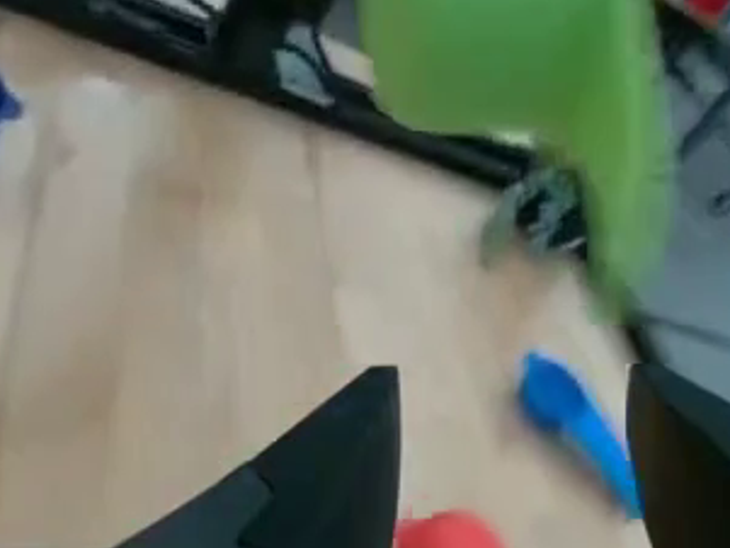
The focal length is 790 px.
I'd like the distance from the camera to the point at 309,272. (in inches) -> ~21.2 inches.
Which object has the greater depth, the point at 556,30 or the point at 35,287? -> The point at 35,287.
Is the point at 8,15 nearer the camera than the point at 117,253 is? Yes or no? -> No.
